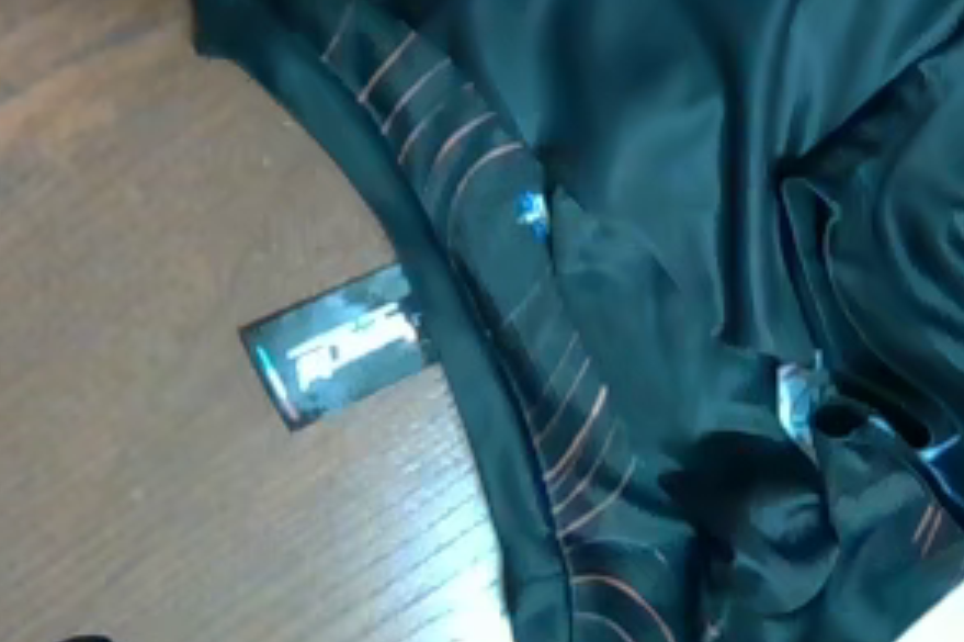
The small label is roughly 0.029 m across.
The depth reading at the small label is 0.290 m.
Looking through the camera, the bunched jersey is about 0.302 m away.
